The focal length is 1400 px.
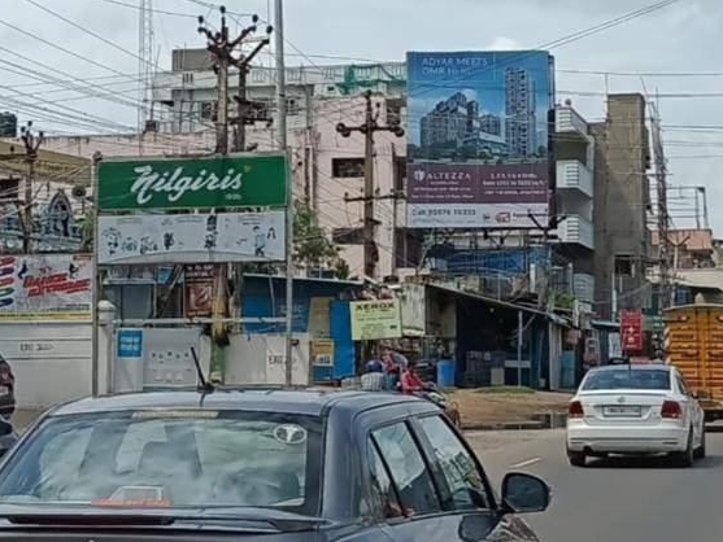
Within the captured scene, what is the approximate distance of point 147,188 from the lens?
32.5 meters

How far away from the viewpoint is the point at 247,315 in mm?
43448

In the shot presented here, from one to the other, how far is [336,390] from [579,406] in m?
16.5

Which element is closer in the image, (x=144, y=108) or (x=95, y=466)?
(x=95, y=466)

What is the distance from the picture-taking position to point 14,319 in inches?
1317

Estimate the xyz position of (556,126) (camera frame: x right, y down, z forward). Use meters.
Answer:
(8.73, -6.49, 62.79)

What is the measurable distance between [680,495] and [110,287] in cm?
2799

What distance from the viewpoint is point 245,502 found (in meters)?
4.56

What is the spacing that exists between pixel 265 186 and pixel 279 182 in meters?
0.33

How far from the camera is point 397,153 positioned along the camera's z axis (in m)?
62.8

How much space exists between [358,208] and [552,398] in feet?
64.0

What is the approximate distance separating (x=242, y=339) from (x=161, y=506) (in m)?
29.9

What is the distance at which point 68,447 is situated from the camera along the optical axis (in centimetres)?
499

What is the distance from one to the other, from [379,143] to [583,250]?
13119 mm

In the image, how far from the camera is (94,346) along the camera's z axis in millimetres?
31047

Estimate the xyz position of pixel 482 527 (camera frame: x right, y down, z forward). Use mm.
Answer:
(490, 1041, 5664)

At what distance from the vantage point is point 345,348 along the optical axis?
1473 inches

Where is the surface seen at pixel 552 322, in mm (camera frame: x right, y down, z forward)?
(7734, 2076, 56632)

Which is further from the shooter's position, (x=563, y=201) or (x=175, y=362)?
(x=563, y=201)

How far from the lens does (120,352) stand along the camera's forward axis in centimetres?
3253

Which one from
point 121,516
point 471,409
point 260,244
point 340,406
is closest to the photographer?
point 121,516

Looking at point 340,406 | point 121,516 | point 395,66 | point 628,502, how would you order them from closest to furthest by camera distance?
point 121,516 < point 340,406 < point 628,502 < point 395,66
